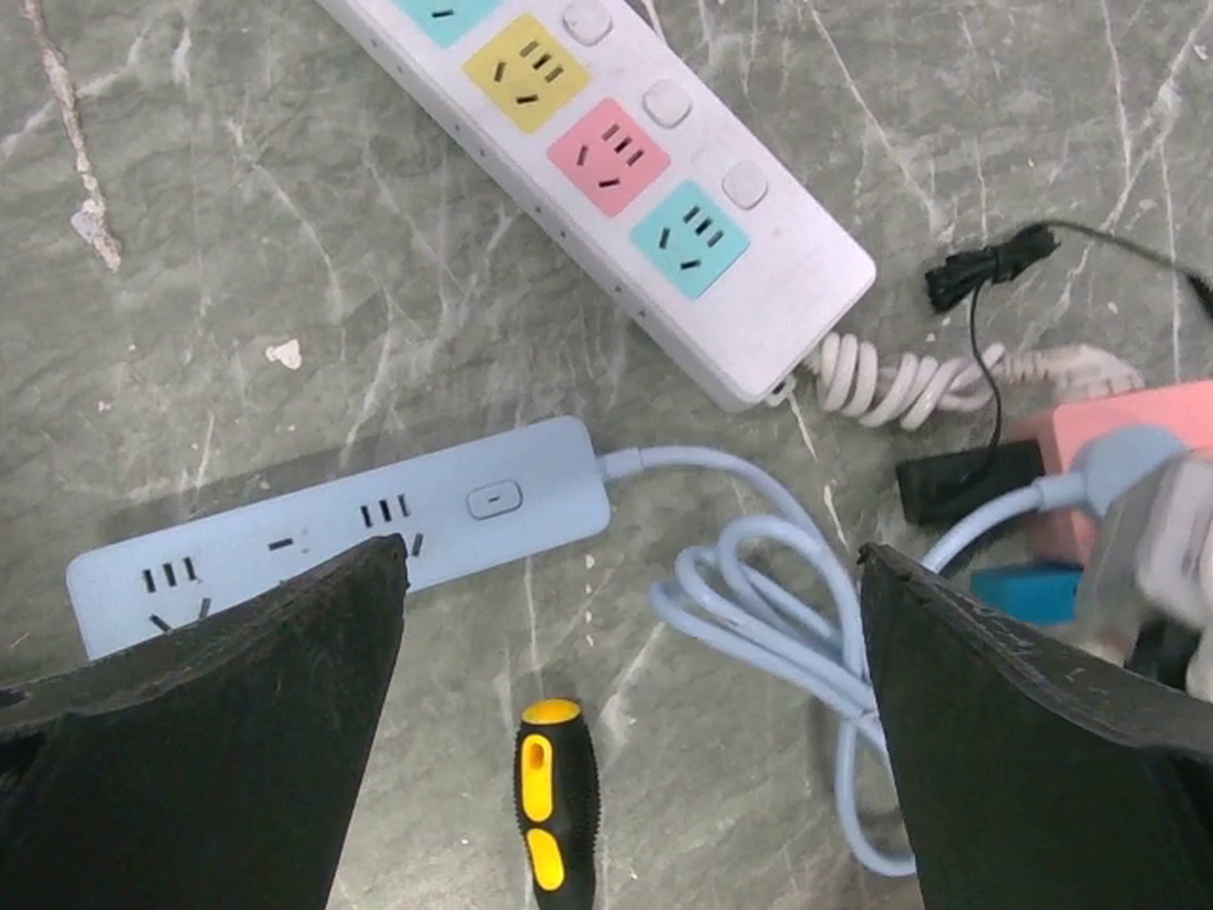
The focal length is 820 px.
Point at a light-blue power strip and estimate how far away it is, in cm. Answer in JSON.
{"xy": [491, 501], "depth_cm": 28.4}
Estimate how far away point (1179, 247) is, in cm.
38.1
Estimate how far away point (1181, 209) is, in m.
0.383
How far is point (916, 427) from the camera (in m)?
0.343
